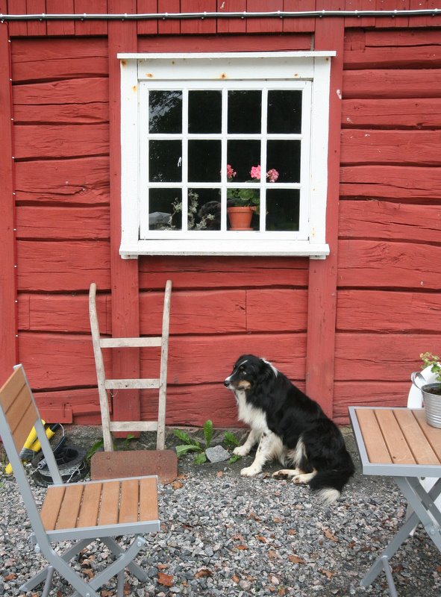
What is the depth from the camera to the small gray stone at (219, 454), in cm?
413.1
